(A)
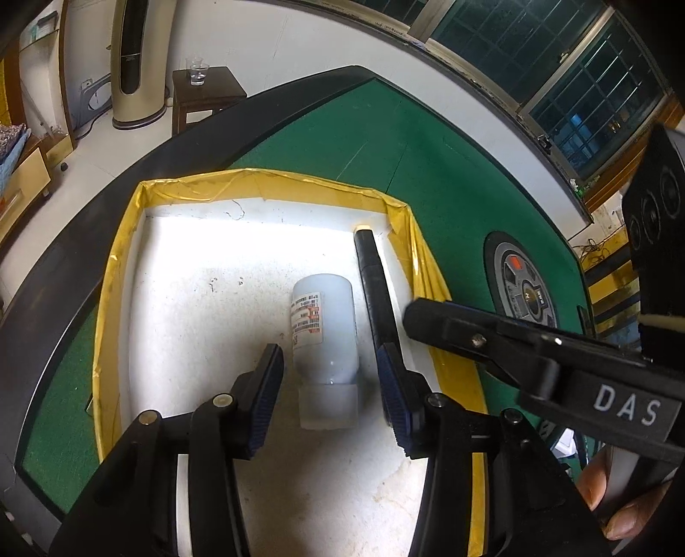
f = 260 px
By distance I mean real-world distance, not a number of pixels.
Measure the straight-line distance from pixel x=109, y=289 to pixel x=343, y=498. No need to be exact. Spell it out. fifteen centimetres
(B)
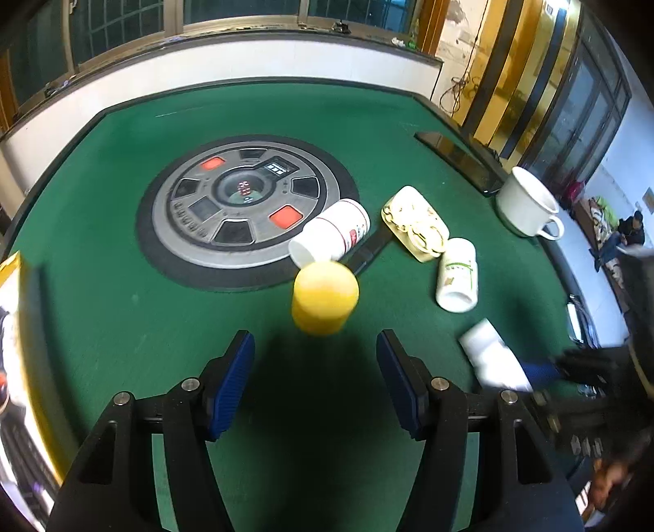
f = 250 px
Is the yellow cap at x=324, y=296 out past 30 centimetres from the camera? no
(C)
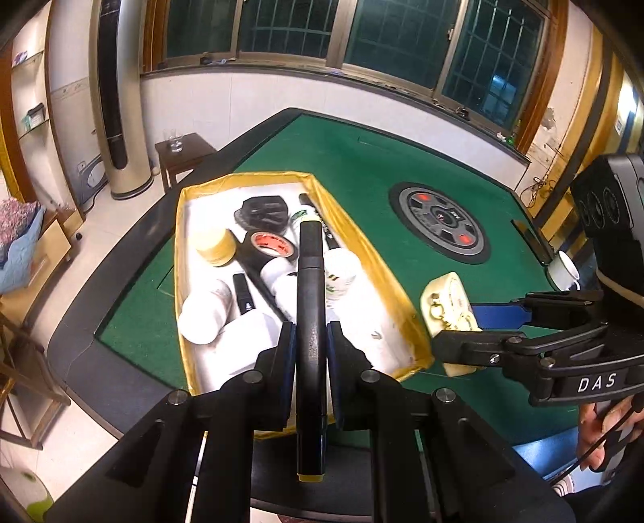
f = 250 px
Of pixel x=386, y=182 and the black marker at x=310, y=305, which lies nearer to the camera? the black marker at x=310, y=305
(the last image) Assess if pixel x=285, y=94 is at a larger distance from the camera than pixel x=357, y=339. yes
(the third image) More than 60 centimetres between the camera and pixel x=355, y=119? yes
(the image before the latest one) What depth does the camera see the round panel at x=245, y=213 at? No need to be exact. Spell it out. twenty-one centimetres
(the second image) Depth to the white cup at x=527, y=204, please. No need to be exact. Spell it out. twenty-two centimetres
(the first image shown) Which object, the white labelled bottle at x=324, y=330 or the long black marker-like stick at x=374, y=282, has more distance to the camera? the long black marker-like stick
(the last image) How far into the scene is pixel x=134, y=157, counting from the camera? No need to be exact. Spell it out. one hundred twenty-three centimetres
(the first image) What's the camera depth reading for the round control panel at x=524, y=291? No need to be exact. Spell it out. twenty-nine centimetres
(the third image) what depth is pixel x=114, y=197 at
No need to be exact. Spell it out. one hundred thirty-three centimetres
